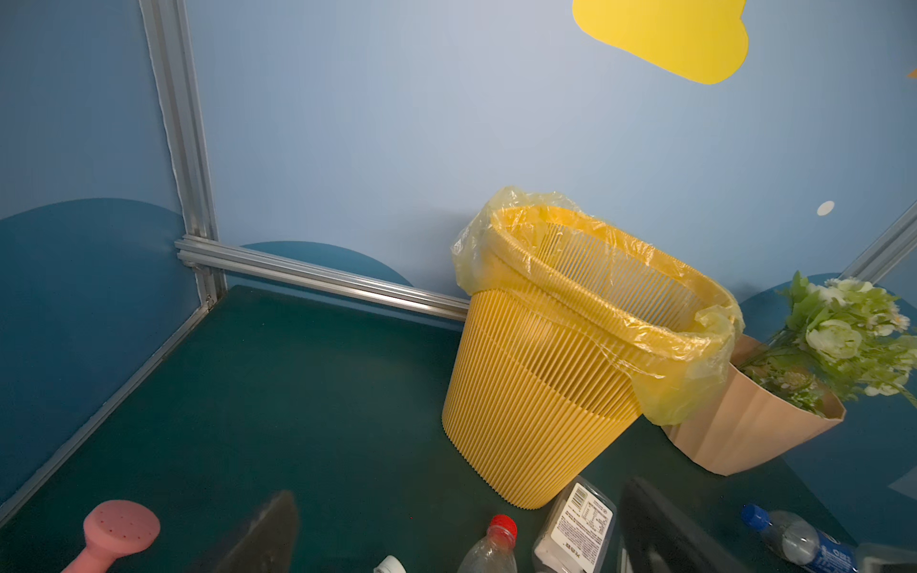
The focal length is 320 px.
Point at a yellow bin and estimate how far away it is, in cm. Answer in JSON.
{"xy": [600, 333], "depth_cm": 26.4}
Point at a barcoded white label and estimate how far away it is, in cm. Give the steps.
Position in the image: (584, 520)
Edge pixels: (559, 517), (603, 538)
Apparent size = √((603 - 559)² + (538 - 517)²) = 49 px
Physical size ≈ 5.7 cm
Distance from the camera = focal length × physical size / apparent size = 320 × 5.7 / 49 = 37.2 cm
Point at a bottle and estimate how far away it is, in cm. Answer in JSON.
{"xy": [794, 540], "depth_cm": 44.4}
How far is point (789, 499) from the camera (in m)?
0.577
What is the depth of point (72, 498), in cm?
30.5
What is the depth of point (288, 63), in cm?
41.0
